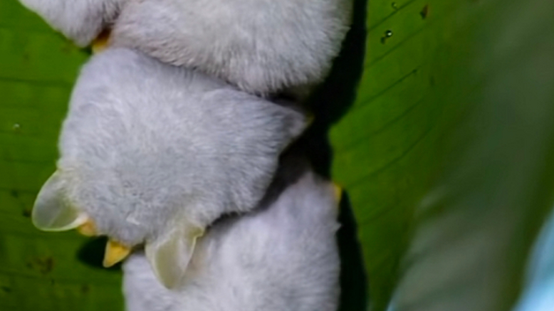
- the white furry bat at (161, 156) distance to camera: 22.0 cm
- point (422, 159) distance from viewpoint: 23.2 cm
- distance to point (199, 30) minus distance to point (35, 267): -3.6 cm
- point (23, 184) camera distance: 25.5 cm
